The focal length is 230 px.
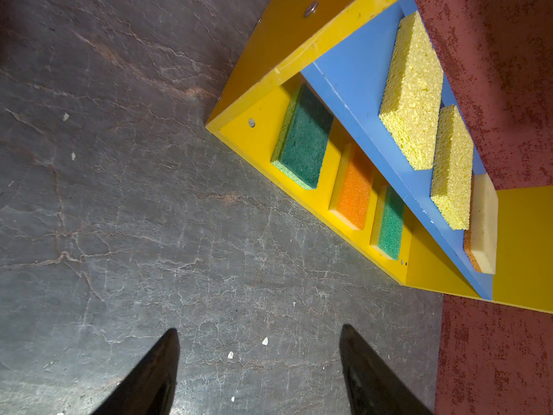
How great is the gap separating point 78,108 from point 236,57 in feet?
0.59

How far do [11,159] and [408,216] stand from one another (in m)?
0.62

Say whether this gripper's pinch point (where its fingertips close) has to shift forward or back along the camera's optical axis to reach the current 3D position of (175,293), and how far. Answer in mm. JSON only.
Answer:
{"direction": "forward", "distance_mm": 125}

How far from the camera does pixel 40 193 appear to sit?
0.16m

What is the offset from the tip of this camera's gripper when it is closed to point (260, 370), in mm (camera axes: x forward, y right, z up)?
(184, -12, -131)

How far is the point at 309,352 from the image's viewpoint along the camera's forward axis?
33.5 centimetres

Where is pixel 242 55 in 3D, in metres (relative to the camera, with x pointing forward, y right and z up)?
(0.278, -0.042, 0.170)

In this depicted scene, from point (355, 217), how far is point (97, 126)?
34.0 centimetres

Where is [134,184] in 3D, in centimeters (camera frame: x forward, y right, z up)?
(20.1, -12.9, 1.9)

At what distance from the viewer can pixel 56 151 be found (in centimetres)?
16.7

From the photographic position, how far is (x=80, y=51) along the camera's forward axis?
0.593 ft

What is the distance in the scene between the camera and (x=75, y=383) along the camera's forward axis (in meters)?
0.17

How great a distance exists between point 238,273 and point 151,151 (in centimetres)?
15.1

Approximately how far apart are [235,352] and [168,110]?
25.1cm

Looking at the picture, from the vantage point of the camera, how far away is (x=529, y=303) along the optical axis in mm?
390

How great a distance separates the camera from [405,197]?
0.24 m

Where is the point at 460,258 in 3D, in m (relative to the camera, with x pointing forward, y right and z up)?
(0.322, 0.238, -0.062)

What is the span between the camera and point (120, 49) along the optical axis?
0.20 metres

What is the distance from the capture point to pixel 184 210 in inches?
9.03

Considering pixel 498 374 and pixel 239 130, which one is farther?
pixel 498 374

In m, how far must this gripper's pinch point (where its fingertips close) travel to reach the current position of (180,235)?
0.16

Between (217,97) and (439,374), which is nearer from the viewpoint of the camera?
(217,97)

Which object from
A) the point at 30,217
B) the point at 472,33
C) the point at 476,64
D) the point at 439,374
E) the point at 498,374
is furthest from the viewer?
the point at 439,374

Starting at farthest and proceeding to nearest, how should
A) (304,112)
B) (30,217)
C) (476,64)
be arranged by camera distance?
(476,64)
(304,112)
(30,217)

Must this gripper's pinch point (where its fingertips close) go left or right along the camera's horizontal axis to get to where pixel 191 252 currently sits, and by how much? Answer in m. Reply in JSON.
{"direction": "left", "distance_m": 0.079}

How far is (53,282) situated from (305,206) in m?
0.28

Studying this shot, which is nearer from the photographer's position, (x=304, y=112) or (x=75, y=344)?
(x=75, y=344)
